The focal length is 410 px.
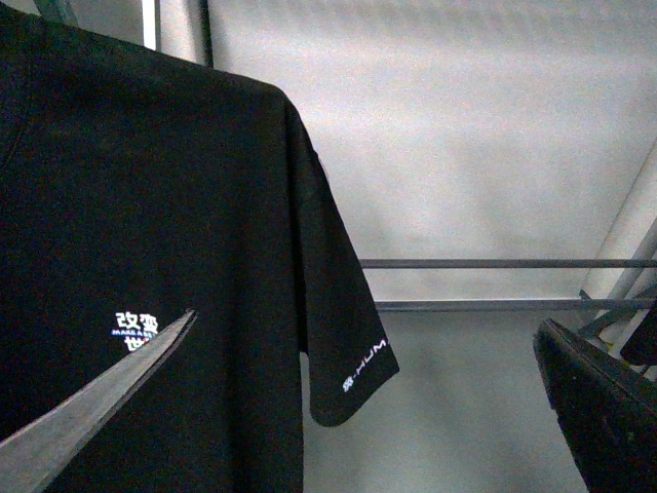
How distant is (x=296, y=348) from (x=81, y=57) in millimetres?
269

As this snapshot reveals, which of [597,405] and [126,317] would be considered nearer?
[597,405]

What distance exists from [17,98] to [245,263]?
0.593 ft

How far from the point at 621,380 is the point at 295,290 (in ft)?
0.939

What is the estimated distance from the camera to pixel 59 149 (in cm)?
26.7

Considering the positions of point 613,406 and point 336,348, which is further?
point 336,348

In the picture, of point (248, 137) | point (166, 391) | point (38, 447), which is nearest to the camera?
point (38, 447)

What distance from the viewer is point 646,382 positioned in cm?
7.6

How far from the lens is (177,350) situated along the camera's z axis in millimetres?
84

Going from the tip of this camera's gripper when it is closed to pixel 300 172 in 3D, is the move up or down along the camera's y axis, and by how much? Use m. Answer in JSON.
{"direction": "up", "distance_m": 0.080}

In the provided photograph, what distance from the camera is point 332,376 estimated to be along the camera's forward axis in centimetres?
37.6

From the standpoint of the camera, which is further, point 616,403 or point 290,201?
point 290,201

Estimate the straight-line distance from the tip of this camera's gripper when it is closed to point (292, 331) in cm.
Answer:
26.2

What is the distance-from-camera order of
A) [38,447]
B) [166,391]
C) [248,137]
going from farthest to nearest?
1. [248,137]
2. [166,391]
3. [38,447]

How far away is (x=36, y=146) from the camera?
0.263m

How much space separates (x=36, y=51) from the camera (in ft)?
0.829

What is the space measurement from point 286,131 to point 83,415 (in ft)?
0.906

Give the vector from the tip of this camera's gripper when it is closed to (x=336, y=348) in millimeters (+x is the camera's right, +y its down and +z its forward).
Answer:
(-3, 69, 269)

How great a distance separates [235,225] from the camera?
1.033 feet

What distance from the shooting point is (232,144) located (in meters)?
0.301

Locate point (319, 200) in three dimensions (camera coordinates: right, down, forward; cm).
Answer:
(-0.7, -4.1, 32.7)

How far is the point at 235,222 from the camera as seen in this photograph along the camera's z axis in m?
0.314

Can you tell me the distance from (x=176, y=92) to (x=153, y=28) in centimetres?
67.8

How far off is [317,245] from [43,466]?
28.4 cm

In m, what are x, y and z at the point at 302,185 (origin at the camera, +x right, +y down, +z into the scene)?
(-0.020, -0.052, 0.319)

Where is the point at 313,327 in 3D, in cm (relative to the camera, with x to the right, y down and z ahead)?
(-1.3, 6.5, 35.7)

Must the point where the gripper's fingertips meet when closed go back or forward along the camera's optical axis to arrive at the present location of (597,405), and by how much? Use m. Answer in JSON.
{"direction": "back", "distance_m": 0.023}
